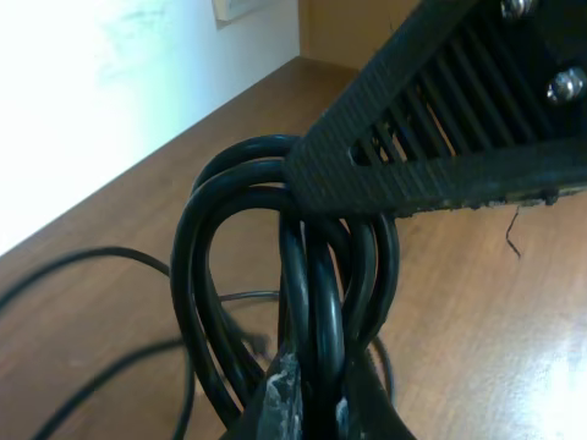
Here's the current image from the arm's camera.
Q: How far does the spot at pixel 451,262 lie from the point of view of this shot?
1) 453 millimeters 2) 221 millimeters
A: 1) 453 millimeters
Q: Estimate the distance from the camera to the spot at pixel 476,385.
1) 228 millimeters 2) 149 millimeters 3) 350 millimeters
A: 3) 350 millimeters
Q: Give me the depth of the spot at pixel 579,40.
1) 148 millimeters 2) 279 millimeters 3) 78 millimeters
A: 3) 78 millimeters
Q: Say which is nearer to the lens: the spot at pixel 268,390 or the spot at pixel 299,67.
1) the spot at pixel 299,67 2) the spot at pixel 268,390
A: 2) the spot at pixel 268,390
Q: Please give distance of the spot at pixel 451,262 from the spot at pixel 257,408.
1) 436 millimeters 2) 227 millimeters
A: 1) 436 millimeters
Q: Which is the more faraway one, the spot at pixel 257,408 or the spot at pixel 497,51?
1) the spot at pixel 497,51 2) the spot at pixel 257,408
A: 1) the spot at pixel 497,51
